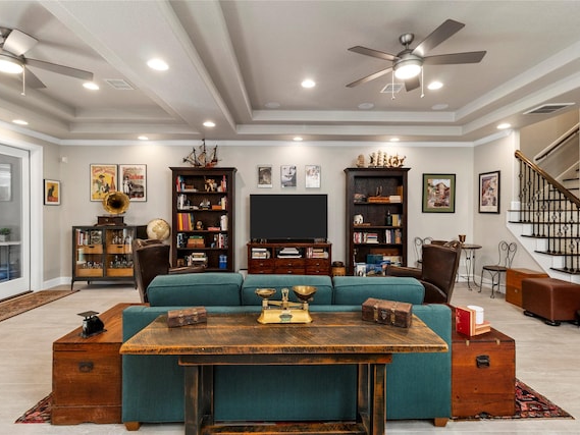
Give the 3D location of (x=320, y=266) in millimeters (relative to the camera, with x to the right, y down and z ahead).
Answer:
(503, 807, 5393)

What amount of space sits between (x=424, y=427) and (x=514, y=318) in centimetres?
274

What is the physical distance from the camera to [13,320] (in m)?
3.74

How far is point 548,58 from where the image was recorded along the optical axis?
130 inches

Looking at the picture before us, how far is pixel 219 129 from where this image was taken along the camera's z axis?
5066mm

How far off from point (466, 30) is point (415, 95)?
155 cm

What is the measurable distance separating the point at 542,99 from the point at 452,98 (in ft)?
3.32

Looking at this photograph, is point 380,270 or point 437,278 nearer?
point 437,278

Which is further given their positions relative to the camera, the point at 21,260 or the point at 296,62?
the point at 21,260

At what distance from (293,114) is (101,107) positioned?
2.89 meters

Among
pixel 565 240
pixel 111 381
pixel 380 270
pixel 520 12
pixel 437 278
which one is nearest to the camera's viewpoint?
pixel 111 381

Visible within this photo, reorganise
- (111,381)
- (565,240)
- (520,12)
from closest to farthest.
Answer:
1. (111,381)
2. (520,12)
3. (565,240)

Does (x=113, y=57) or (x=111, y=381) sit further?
(x=113, y=57)

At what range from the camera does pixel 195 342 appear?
1.38 metres

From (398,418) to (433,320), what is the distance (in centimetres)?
61

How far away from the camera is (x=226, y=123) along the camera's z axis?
469 centimetres

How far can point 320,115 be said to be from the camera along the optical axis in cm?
504

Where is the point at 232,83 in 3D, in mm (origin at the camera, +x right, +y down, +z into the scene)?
(-626, -1475, 3569)

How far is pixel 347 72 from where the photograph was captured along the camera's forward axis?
3.67 metres

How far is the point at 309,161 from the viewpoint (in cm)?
591

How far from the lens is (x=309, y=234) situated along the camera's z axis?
5.61 metres

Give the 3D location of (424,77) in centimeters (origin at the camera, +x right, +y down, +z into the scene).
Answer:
(155, -161, 379)

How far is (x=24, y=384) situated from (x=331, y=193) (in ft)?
15.6
